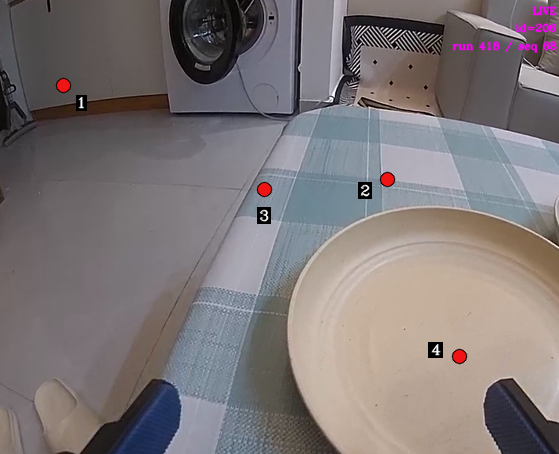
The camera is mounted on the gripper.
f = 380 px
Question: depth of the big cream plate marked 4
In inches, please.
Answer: 6.8 inches

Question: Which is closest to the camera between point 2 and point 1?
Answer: Point 2

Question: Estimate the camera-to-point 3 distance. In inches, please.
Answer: 12.2 inches

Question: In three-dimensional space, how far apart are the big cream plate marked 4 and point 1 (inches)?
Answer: 93.7 inches

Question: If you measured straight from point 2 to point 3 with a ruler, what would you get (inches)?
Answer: 4.2 inches

